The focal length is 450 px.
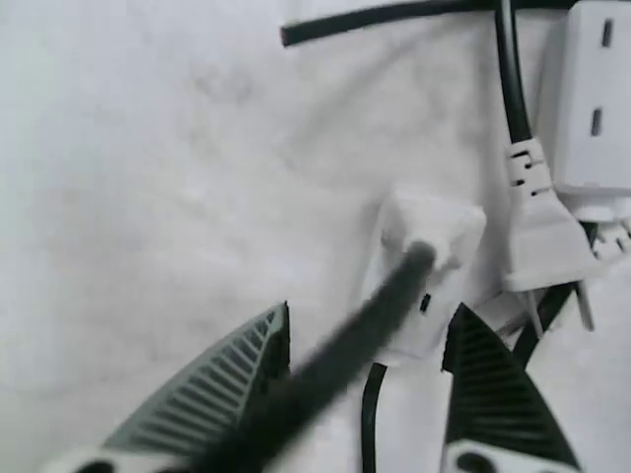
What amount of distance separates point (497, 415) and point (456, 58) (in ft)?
0.296

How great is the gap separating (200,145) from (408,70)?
6.6cm

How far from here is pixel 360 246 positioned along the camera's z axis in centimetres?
13.8

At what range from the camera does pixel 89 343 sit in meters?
0.163

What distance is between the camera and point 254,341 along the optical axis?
109 mm

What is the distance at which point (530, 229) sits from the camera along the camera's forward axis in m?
0.113

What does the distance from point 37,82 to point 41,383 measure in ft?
0.361

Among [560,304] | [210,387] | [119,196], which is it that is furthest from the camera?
[119,196]

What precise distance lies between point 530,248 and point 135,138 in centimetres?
12.0

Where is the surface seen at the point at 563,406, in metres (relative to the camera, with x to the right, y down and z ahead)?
(0.080, 0.055, 0.140)

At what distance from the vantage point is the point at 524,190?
0.112 m

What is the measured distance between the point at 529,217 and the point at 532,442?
2.17 inches

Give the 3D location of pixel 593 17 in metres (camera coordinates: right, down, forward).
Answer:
(0.063, -0.047, 0.099)

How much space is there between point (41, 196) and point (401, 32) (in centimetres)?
12.8

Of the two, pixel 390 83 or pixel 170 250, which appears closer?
pixel 390 83

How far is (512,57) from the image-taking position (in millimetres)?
117

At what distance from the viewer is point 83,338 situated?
16.3 cm

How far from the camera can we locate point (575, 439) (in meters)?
0.142

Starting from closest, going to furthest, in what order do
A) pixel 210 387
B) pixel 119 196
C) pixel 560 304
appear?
1. pixel 210 387
2. pixel 560 304
3. pixel 119 196

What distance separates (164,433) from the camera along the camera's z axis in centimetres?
8.2

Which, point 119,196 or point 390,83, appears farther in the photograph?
point 119,196

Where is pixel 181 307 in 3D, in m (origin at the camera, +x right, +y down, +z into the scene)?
(-0.042, 0.026, 0.153)

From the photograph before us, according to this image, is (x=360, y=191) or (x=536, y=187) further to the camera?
(x=360, y=191)
